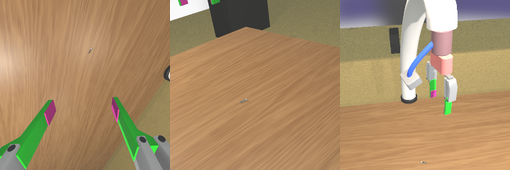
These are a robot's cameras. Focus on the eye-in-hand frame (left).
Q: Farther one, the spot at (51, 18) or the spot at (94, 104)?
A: The spot at (94, 104)
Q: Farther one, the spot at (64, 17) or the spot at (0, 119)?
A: The spot at (0, 119)
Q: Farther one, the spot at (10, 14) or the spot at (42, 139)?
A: The spot at (42, 139)
